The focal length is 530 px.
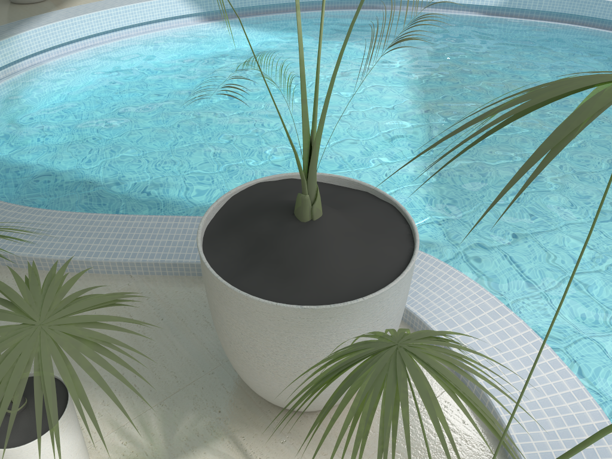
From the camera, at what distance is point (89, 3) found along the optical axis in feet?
18.5

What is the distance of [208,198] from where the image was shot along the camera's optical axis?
3329mm

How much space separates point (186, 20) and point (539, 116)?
413cm

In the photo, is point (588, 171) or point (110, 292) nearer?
point (110, 292)

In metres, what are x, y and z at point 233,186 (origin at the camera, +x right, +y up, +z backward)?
(-0.47, 0.28, -3.45)

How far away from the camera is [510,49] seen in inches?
224

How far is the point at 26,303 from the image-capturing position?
107 centimetres

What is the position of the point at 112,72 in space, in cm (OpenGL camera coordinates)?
(-183, 148, -500)

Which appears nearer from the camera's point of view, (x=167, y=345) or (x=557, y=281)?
(x=167, y=345)

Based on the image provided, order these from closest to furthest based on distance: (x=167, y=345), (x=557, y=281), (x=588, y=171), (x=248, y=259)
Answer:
1. (x=248, y=259)
2. (x=167, y=345)
3. (x=557, y=281)
4. (x=588, y=171)

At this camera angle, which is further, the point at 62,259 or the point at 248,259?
the point at 62,259

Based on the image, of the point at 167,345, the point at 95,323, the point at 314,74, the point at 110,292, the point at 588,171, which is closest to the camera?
the point at 95,323

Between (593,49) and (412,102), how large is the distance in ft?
8.61

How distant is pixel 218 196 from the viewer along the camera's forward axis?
11.0 feet

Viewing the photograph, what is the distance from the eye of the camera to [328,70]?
5.12 metres

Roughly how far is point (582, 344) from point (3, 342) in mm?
2340

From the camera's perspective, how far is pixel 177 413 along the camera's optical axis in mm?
1818

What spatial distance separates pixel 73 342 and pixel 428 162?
3068 millimetres

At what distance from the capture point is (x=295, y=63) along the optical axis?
526 cm

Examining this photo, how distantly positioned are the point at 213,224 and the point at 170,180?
1963 mm

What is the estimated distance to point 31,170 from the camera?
141 inches

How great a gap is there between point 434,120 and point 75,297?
143 inches

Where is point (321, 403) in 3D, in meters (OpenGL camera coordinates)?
(0.05, -0.55, -1.67)
